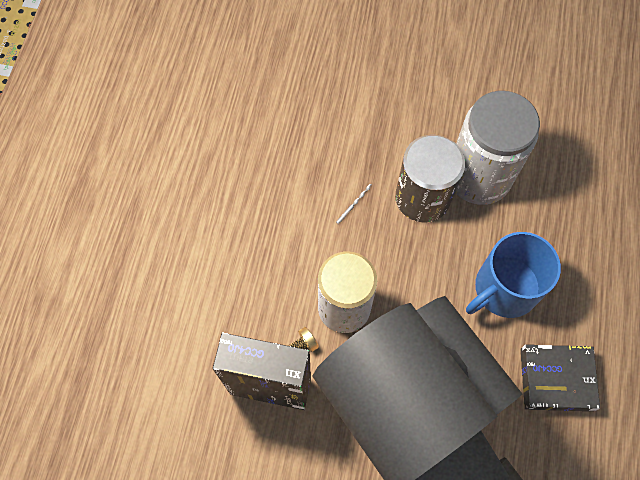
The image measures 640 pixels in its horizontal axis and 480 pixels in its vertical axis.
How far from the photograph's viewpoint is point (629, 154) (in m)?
1.006

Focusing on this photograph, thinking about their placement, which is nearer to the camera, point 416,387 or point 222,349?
point 416,387

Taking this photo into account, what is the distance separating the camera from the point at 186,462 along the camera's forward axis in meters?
0.861

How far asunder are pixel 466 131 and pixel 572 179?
0.700 ft

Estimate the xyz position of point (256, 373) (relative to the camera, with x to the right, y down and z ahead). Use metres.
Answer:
(-0.063, 0.133, 0.735)

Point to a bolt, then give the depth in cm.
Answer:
(305, 340), 88.5 cm

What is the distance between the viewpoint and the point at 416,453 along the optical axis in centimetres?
55.0

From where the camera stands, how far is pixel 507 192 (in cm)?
97.0

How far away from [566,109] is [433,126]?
0.622 feet

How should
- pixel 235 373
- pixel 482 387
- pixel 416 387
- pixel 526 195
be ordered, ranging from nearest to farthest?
pixel 416 387
pixel 482 387
pixel 235 373
pixel 526 195

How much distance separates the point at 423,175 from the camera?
872 mm

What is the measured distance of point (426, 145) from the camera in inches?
34.90

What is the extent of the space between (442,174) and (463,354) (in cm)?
28.1

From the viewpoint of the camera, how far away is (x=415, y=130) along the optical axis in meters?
1.019

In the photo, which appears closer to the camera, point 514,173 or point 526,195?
point 514,173

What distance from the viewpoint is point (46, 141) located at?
3.321ft

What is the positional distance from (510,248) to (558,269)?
0.077m

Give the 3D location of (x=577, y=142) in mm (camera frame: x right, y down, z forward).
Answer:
(354, -134, 1012)

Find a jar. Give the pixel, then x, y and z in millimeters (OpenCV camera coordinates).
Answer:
(496, 145), at (201, -108, 841)
